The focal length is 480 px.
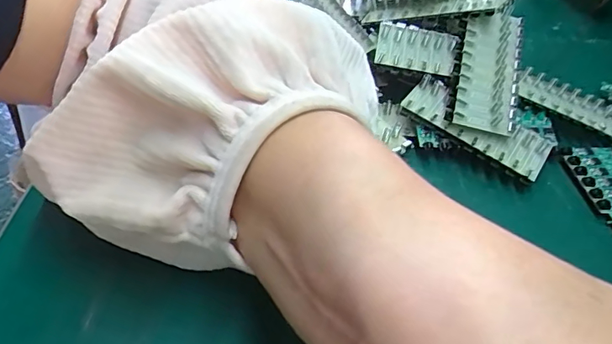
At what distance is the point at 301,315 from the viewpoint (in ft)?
0.413

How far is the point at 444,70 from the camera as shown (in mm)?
279

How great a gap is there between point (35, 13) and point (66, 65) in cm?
2.3

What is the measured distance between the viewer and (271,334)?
0.178 m

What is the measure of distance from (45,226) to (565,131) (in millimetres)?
277

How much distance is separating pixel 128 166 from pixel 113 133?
0.013 meters

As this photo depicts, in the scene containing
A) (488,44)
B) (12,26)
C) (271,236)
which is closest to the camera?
(271,236)

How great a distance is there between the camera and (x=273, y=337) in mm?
177

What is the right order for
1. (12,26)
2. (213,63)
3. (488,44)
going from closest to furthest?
(213,63), (12,26), (488,44)

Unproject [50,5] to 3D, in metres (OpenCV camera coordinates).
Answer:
(-0.108, -0.070, 0.203)

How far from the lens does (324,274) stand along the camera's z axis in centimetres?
11.0

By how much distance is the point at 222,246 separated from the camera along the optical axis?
0.157 metres

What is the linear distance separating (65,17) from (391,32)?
174mm

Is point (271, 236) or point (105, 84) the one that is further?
point (105, 84)

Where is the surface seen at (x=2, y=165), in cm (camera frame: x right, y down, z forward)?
(-83.2, -1.7, 132.0)

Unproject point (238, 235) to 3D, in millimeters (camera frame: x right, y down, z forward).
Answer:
(-22, 21, 156)

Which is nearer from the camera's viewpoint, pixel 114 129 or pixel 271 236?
pixel 271 236

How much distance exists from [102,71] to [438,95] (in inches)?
7.24

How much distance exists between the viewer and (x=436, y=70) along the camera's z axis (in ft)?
0.917

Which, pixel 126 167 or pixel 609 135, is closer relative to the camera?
pixel 126 167

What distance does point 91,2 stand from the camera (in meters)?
0.206

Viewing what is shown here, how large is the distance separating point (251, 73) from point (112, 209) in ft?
0.218

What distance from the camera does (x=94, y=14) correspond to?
0.208 meters
